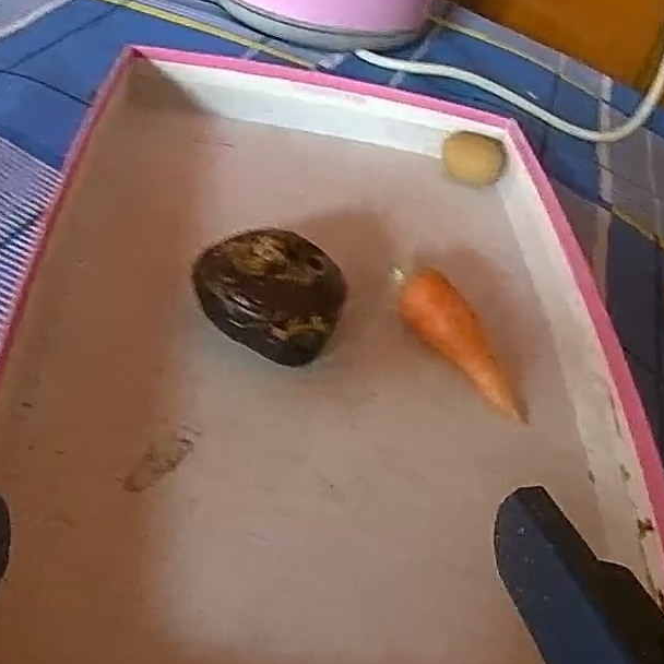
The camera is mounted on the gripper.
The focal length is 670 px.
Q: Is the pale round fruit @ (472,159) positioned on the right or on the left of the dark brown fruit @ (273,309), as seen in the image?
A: right
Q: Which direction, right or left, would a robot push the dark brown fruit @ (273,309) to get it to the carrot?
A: right
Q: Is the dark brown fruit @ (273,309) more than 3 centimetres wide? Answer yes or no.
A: Yes.
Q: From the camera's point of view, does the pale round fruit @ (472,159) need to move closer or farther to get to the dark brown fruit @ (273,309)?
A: closer
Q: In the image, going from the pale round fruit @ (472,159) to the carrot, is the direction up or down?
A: down
